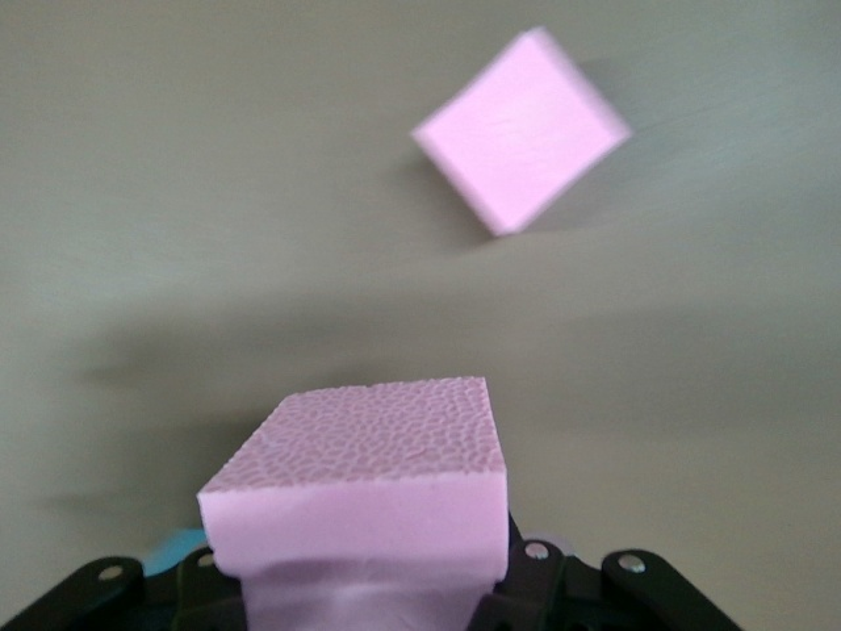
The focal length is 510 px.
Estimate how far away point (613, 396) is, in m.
0.286
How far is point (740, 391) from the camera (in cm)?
27.6
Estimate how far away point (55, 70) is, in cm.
30.2
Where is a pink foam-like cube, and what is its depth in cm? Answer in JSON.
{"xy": [530, 125], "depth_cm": 21.6}
